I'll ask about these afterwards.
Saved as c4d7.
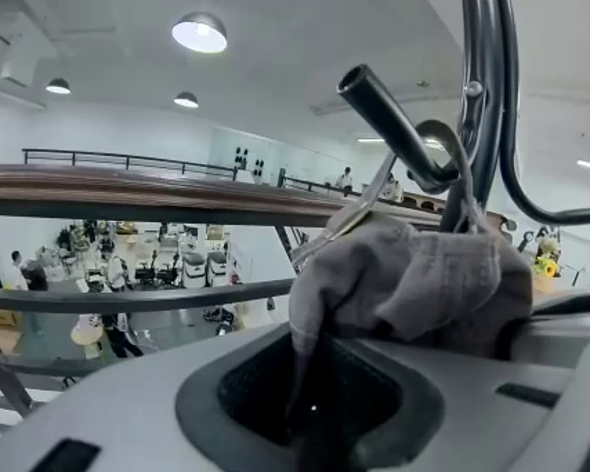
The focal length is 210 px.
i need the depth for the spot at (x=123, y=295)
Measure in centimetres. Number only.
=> 31.9
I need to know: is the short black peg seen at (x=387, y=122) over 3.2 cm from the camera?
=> yes
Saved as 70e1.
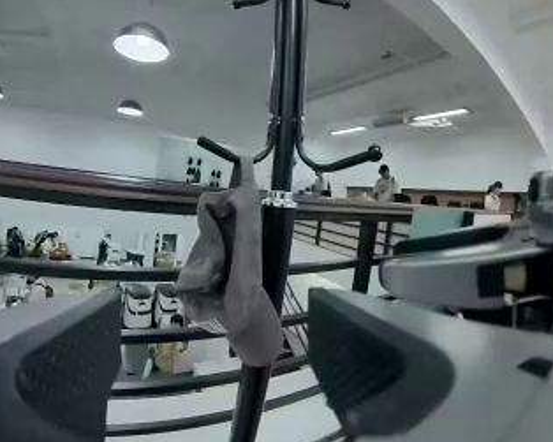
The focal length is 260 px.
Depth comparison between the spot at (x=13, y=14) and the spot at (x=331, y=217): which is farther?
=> spot at (x=13, y=14)
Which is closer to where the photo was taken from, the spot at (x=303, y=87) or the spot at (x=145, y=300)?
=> spot at (x=303, y=87)
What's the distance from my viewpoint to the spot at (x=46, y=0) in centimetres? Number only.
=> 185.6
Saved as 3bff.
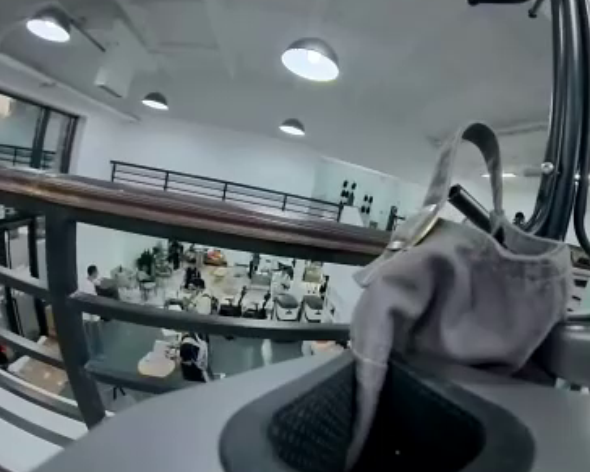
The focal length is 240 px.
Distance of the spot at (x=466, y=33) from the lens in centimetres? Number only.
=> 184.3
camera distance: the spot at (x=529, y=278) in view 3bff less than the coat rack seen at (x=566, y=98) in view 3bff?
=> yes
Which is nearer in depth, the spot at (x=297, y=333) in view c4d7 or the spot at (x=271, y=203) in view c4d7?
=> spot at (x=297, y=333) in view c4d7
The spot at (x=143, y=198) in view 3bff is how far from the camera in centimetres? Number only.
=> 41.4
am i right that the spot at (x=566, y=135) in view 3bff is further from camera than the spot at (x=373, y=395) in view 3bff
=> yes
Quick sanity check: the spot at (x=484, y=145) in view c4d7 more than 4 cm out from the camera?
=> yes
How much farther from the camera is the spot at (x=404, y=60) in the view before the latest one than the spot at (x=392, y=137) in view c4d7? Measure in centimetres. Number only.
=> 354.2
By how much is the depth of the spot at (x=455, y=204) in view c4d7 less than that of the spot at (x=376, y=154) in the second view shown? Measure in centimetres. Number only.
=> 19.8
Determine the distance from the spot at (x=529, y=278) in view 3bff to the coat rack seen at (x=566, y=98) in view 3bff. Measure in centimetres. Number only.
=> 20.9
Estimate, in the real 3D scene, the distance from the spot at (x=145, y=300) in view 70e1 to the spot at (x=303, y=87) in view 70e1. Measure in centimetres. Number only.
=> 598.3
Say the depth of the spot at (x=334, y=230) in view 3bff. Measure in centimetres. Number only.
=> 44.3
